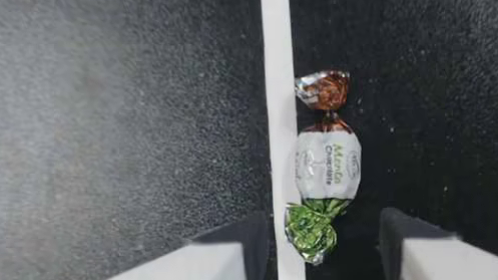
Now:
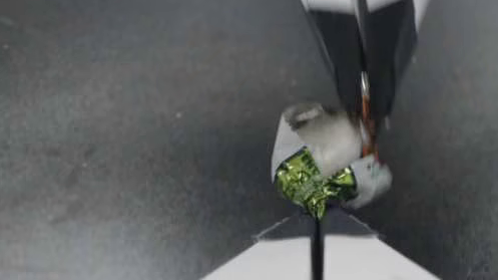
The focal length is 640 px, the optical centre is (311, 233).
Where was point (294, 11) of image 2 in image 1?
out of view
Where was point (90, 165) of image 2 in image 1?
out of view
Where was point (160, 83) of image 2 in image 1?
out of view
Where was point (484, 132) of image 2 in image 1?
out of view
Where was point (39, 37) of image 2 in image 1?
out of view
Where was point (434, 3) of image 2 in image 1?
out of view
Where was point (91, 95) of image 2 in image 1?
out of view
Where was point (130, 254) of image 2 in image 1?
out of view
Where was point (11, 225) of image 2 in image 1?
out of view
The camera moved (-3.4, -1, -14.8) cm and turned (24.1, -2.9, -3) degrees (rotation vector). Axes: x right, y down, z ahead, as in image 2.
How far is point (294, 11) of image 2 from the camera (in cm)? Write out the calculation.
Match in image 1: out of view, so can't triangulate
Estimated depth ≈ 45.4 cm
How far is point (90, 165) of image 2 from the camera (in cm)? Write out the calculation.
Match in image 1: out of view, so can't triangulate
Estimated depth ≈ 41.4 cm
